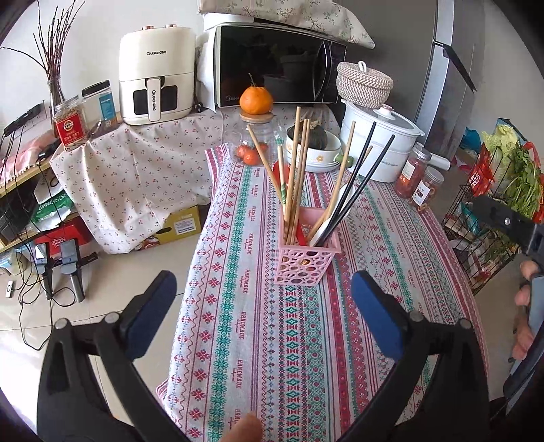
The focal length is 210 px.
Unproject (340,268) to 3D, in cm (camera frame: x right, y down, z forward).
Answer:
(13.0, 9.2, 32.7)

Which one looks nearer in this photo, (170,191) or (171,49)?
(171,49)

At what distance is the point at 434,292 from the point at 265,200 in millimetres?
402

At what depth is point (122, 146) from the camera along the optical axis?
0.472m

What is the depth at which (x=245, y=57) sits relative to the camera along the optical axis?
43.6 centimetres

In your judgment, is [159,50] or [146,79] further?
[146,79]

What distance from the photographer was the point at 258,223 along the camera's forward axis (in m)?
0.384

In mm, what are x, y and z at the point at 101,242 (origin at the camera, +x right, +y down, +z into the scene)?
(-566, 100, 569)

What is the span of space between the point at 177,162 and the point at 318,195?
1.420 ft

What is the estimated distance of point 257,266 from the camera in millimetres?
325

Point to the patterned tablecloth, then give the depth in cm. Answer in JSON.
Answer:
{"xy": [258, 340], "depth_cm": 23.8}

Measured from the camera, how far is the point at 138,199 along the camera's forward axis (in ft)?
1.870

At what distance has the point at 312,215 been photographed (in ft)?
0.940

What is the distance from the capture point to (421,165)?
0.404 m

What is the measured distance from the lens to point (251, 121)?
0.452 m

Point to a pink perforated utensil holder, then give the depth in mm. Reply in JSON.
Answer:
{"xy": [305, 253], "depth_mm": 246}

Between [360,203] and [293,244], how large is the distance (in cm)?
25.7

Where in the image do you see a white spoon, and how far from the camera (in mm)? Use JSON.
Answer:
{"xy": [321, 230], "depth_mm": 273}

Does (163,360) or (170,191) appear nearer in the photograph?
(163,360)

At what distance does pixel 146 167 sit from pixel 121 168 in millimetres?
80
